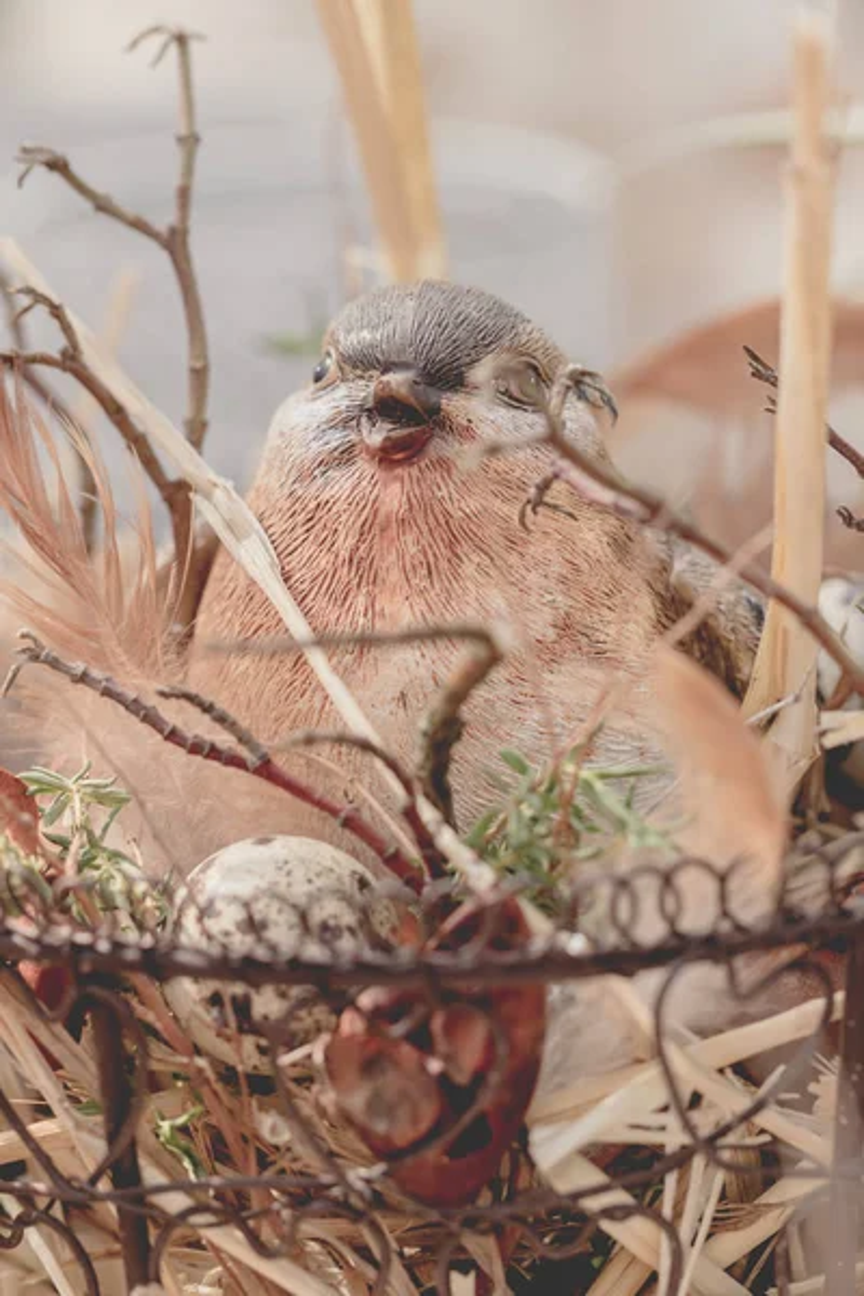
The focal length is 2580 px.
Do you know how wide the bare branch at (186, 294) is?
28 mm

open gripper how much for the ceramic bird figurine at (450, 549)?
67 mm

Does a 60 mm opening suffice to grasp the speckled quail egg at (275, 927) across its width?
yes

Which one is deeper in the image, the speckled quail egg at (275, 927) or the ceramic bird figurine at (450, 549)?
the ceramic bird figurine

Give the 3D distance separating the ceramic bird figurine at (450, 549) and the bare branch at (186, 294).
74 mm

